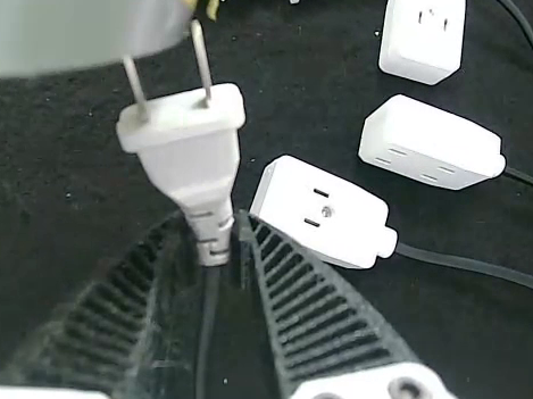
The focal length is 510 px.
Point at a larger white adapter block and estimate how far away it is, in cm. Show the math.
Location: (423, 26)
Opposite edges: (386, 18), (464, 27)
Size in the image = √((464 - 386)² + (27 - 18)²) = 79 px
Physical size ≈ 3.2 cm
Distance from the camera = focal length × physical size / size in the image = 510 × 3.2 / 79 = 20.7 cm
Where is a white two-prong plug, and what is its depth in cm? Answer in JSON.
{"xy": [183, 133], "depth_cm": 10.0}
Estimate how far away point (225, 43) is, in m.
0.216
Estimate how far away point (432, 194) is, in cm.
22.0
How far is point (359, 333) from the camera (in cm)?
8.8
